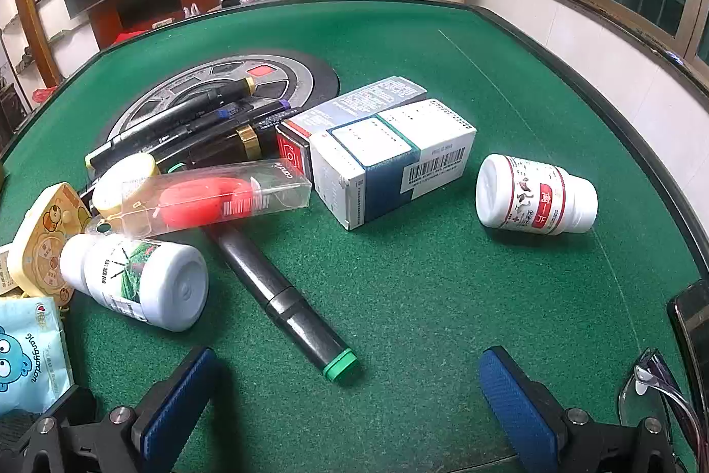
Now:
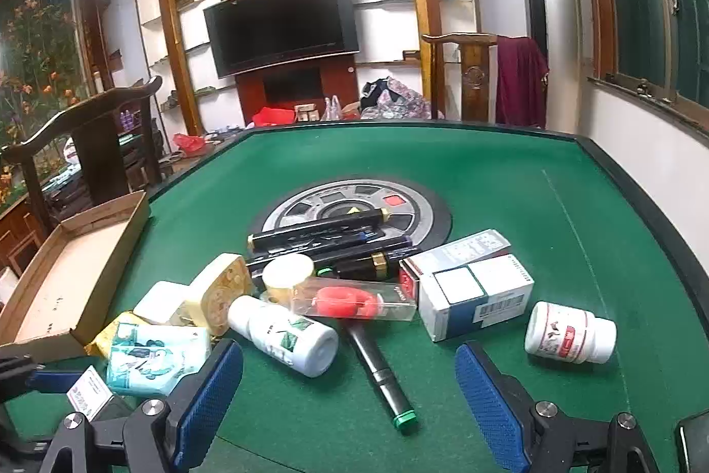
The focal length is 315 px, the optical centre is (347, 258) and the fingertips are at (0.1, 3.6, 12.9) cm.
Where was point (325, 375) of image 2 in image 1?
[201, 321]
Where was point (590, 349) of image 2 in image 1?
[571, 215]
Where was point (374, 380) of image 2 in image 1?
[275, 312]
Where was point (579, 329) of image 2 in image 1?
[556, 189]
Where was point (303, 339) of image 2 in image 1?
[148, 276]
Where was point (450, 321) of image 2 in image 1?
[367, 195]
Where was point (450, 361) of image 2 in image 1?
[381, 253]
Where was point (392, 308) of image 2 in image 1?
[276, 194]
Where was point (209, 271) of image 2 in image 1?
[30, 218]
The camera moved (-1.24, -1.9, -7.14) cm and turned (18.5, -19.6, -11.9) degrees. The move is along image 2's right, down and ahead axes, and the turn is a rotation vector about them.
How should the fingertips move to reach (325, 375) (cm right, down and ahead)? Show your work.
Match in image 1: (201, 321)
Lens distortion: too large to triangulate
Estimated depth ≈ 19.6 cm
Right of the camera ≈ -1.4 cm
Down from the camera ≈ 7.7 cm
Offset = (right, down, depth) − fingertips = (-1.4, 7.7, 19.6) − (0.1, 3.6, 12.9) = (-1.5, 4.1, 6.7) cm
Is that point where the fingertips would close? no
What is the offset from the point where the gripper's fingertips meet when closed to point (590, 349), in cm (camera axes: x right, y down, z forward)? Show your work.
Match in image 1: (571, 215)
Lens distortion: too large to triangulate
Estimated depth ≈ 14.8 cm
Right of the camera ≈ 15.3 cm
Down from the camera ≈ 5.8 cm
Offset = (right, down, depth) − fingertips = (15.3, 5.8, 14.8) − (0.1, 3.6, 12.9) = (15.2, 2.2, 1.9) cm
Is that point where the fingertips would close? no
